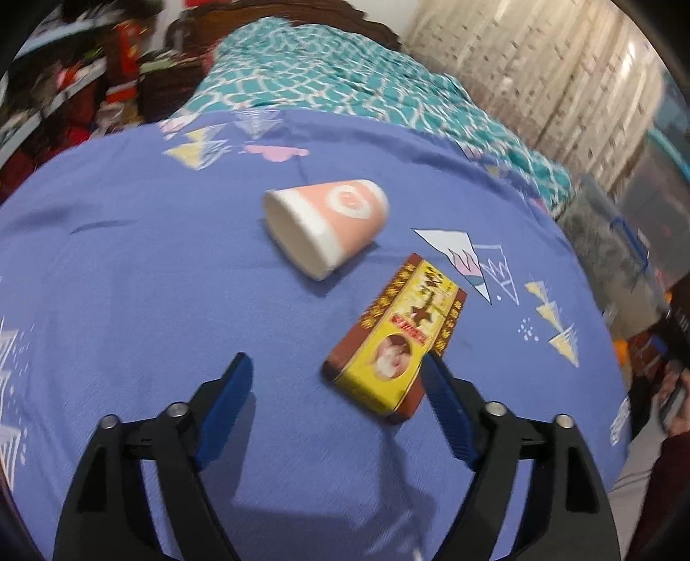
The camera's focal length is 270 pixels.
Is the gap between the camera and point <343, 165> smaller than 50 cm? Write 1 for yes and 0 for no. Answer: 1
Camera-to-point <218, 225> range (cm)? Number only. Answer: 20.9
How much distance separates the camera from point <280, 261> (cm)? Number only. Answer: 20.3
Check which of point <334, 319> and point <314, 69> is farther from the camera. Answer: point <314, 69>
Check: point <409, 414> nearer than 10 cm to camera? Write 1 for yes and 0 for no. Answer: 0
What's the depth to point <528, 390> (cm)? Number only. Answer: 19.5
